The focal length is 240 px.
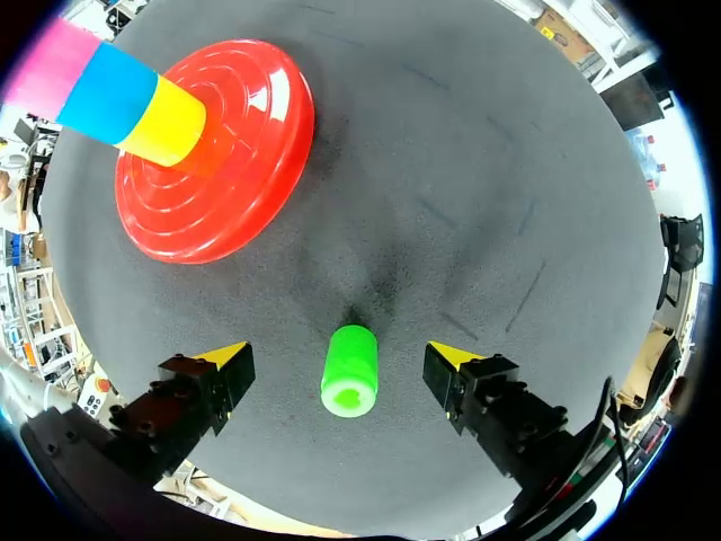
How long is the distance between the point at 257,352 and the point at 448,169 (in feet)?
0.551

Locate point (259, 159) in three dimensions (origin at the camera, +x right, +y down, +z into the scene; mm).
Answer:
(-45, -54, 110)

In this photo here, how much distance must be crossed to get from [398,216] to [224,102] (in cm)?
12.8

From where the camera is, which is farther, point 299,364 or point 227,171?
point 299,364

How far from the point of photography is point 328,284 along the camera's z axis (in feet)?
0.447

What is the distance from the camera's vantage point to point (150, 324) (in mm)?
151

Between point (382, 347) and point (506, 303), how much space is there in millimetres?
87

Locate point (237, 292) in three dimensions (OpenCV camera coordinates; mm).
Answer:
(-70, 19, 141)

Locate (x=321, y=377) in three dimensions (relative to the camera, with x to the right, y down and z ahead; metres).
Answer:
(-0.016, 0.074, 0.142)

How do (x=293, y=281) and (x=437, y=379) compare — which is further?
(x=293, y=281)

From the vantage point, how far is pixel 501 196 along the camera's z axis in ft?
0.406

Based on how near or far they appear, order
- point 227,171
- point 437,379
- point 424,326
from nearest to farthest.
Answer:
point 437,379 → point 227,171 → point 424,326

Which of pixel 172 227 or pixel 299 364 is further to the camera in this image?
pixel 299 364

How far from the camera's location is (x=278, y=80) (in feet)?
0.342

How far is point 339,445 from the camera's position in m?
0.148

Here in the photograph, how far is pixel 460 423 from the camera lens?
6.4 cm

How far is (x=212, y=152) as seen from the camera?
0.358 feet

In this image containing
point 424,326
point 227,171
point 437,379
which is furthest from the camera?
point 424,326

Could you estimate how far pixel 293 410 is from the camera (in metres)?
0.147

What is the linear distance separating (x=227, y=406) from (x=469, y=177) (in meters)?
0.169

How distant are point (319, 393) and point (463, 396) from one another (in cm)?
10.6

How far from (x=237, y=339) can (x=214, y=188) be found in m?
0.099

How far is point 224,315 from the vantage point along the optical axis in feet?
0.470
